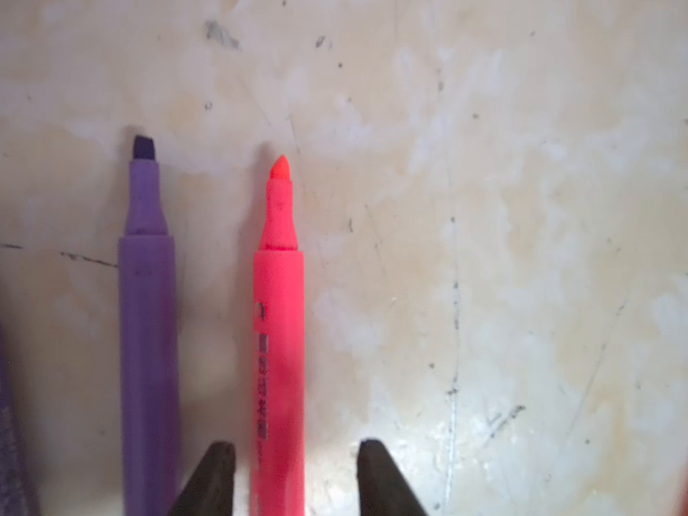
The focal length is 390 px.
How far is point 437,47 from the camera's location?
0.446 ft

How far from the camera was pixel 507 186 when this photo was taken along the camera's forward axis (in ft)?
0.474

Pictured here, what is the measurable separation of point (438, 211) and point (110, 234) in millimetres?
104

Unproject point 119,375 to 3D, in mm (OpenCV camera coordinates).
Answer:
(-66, 32, 107)

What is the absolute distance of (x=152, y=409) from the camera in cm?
10.0

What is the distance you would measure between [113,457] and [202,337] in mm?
40

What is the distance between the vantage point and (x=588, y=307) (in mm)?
155

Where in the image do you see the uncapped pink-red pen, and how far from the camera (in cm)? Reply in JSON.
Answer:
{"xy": [276, 350], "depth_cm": 10.9}

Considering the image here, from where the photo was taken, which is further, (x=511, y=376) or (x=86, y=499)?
(x=511, y=376)

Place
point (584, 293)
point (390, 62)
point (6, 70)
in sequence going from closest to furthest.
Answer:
1. point (6, 70)
2. point (390, 62)
3. point (584, 293)

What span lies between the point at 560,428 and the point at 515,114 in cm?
10.5

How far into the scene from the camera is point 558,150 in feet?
0.494

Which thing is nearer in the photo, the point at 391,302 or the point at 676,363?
the point at 391,302

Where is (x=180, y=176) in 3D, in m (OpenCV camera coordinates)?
(-0.049, -0.023, 0.111)

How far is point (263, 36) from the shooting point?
0.118 metres

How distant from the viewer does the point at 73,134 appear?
4.02 inches

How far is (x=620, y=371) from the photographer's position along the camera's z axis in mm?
159

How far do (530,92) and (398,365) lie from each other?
0.101m
